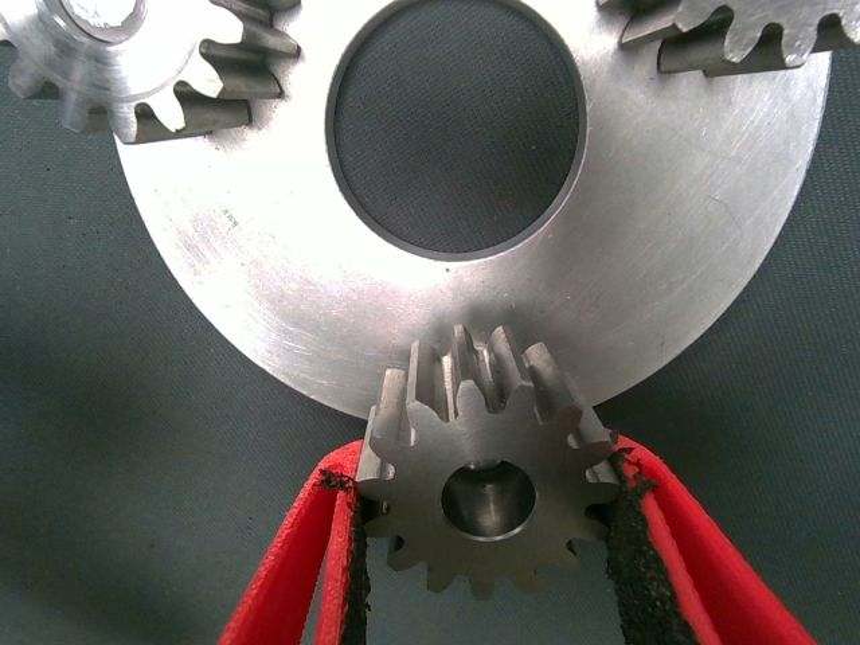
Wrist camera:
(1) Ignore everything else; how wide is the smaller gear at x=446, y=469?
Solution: around 3.8cm
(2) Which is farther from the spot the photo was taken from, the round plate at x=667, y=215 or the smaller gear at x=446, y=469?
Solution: the round plate
